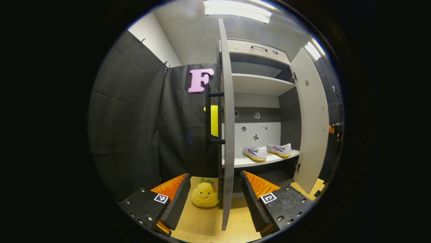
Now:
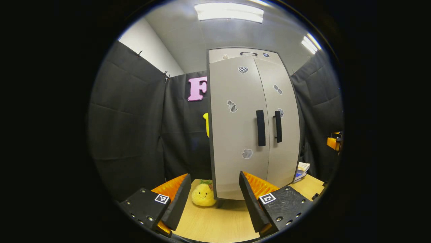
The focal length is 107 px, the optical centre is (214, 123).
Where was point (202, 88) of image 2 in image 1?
[203, 80]
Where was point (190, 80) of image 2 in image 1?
[191, 71]
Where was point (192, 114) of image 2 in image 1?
[192, 106]
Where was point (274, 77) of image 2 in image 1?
moved
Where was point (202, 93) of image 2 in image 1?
[204, 85]
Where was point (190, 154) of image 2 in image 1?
[188, 149]
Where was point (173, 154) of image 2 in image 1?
[169, 149]
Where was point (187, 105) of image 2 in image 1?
[187, 97]
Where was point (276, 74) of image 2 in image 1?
moved
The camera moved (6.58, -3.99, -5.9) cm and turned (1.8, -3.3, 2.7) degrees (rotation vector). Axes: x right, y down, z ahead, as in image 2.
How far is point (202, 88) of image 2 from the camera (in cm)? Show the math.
In image 1: (203, 80)
Lens distortion: too large to triangulate
Depth by eye ≈ 114.8 cm
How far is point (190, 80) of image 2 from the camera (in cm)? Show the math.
In image 1: (191, 71)
Lens distortion: too large to triangulate
Depth by eye ≈ 117.3 cm
